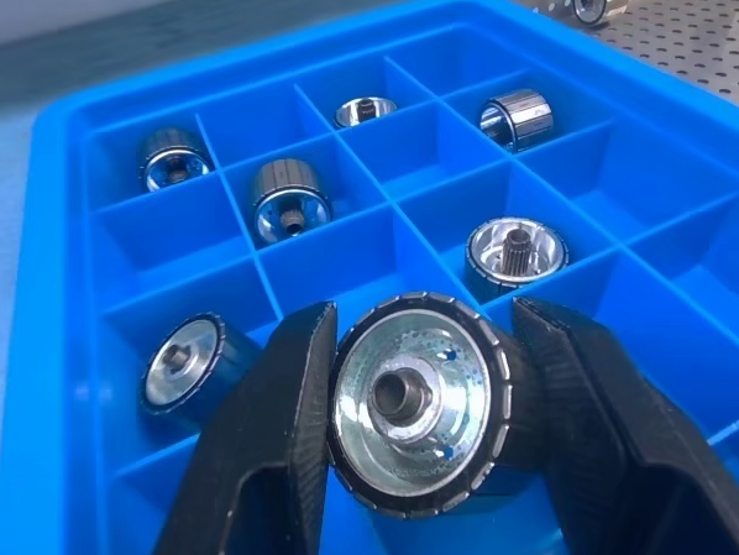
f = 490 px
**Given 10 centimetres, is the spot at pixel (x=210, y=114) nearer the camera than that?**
no

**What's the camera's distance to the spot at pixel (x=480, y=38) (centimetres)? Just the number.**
25.3

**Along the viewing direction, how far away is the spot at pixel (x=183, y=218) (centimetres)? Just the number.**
20.5

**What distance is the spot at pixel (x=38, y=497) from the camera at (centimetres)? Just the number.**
9.6

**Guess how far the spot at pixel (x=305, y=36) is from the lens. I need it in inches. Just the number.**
9.3

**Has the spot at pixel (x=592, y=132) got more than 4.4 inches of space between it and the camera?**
yes

